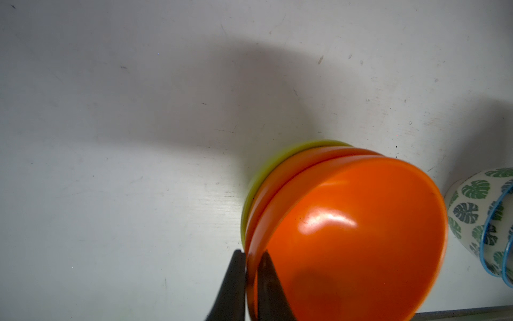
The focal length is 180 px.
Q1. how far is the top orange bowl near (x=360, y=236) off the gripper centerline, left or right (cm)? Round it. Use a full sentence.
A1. The lateral shift required before the jaws line up with the top orange bowl near (x=360, y=236) is 8 cm right.

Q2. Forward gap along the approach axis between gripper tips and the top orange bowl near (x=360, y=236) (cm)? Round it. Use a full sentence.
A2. The forward offset of the top orange bowl near (x=360, y=236) from the gripper's fingertips along the approach axis is 3 cm.

